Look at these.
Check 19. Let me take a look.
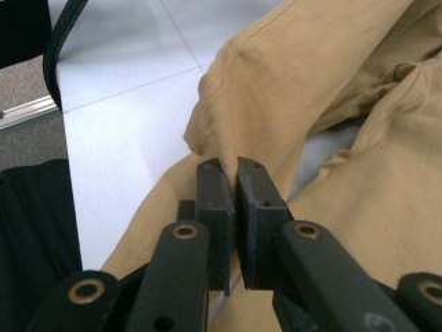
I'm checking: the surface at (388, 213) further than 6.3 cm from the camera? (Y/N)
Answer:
Y
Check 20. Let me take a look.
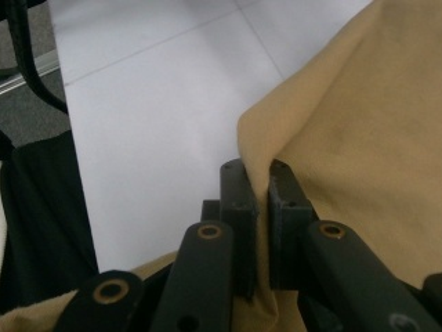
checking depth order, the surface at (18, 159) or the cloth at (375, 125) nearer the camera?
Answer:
cloth at (375, 125)
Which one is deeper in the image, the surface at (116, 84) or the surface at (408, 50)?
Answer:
surface at (116, 84)
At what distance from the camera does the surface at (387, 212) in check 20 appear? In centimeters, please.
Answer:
9.5
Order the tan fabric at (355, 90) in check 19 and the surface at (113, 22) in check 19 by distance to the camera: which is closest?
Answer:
tan fabric at (355, 90) in check 19
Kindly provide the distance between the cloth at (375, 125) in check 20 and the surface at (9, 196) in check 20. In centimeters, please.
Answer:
26.7
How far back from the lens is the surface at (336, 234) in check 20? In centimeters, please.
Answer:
7.0
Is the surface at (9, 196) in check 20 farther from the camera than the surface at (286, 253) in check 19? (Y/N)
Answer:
Y
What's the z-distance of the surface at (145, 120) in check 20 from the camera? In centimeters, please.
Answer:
15.0
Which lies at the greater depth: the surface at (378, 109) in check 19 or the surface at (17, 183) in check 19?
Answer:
surface at (17, 183) in check 19
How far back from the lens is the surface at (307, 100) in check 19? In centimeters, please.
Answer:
13.5
